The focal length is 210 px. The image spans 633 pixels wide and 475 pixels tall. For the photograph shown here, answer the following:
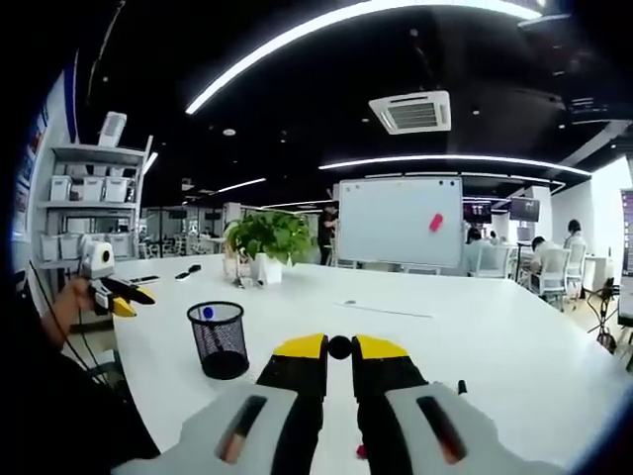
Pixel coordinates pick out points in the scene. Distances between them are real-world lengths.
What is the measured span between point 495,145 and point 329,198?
4.02 metres

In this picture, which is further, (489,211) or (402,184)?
(489,211)

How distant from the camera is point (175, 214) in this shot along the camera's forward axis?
4646 millimetres

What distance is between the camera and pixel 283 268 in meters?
1.23

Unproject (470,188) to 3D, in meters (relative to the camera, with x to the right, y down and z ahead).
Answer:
(3.821, -1.470, 4.705)

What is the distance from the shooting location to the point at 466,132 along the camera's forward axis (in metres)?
2.46

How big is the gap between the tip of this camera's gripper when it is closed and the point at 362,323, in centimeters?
38.0

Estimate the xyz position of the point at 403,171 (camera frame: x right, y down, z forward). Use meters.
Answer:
(1.725, -1.696, 4.649)

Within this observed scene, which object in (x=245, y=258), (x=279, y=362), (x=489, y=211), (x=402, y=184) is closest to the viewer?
(x=279, y=362)

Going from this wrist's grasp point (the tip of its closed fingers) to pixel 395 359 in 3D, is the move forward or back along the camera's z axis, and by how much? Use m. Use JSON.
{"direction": "back", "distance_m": 0.052}

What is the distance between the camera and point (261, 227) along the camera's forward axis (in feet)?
2.57

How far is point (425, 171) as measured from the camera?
4.48 meters

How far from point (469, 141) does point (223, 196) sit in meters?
6.23

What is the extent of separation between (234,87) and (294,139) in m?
1.57

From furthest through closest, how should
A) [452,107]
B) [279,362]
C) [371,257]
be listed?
[452,107] > [371,257] > [279,362]

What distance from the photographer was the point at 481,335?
33.5 centimetres

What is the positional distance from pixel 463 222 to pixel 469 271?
4.480 ft

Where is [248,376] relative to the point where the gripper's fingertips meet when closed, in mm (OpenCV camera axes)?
(-136, 147, 120)

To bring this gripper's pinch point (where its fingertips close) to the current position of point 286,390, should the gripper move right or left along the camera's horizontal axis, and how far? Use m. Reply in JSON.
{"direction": "left", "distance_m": 0.026}

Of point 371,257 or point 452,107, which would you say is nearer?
point 371,257

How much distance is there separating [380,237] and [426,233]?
1.085ft

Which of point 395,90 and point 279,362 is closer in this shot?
point 279,362

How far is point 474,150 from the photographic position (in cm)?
295.9

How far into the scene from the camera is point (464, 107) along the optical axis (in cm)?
189.4

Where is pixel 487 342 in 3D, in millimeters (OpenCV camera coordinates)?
(319, 208, 302)

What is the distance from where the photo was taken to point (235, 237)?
85.7cm

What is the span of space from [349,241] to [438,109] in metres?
2.00
